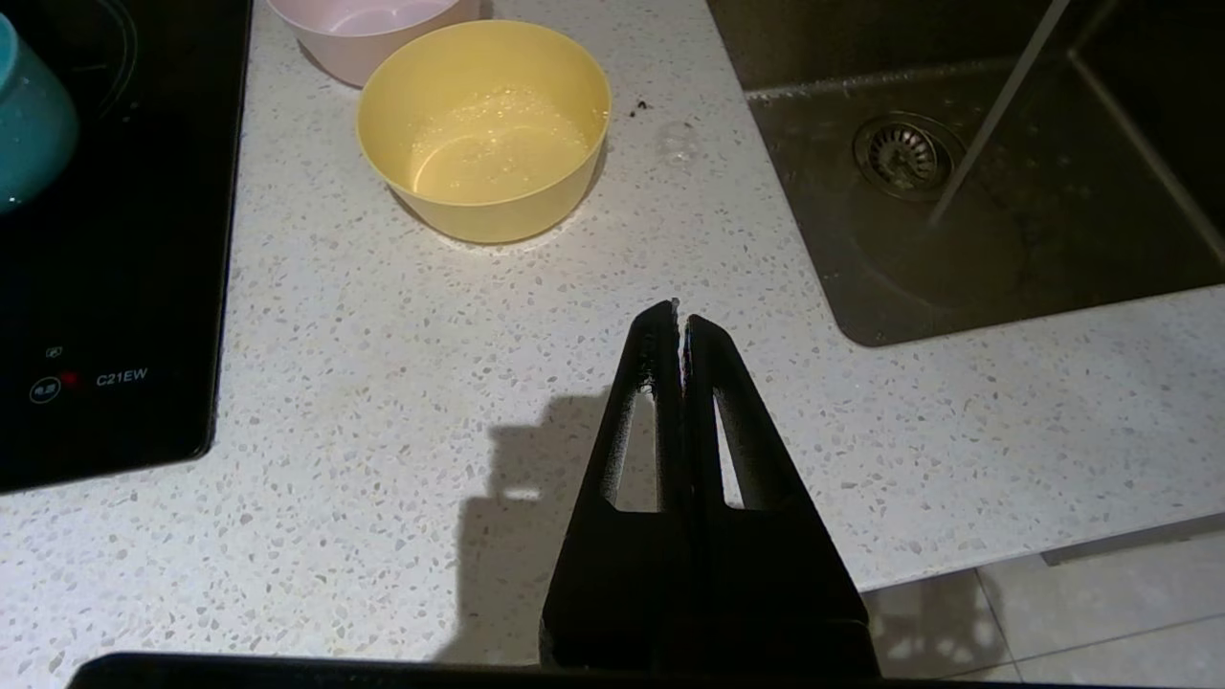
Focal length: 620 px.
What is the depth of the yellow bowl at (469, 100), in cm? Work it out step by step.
Real size ≈ 11.9 cm
Opposite edges: (411, 42), (575, 206)
Apparent size = √((575 − 411)² + (206 − 42)²) = 232 px
Distance = focal length × real size / apparent size = 620 × 11.9 / 232 = 31.8 cm
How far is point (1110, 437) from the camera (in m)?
0.273
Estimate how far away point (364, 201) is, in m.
0.323
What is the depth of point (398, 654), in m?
0.236
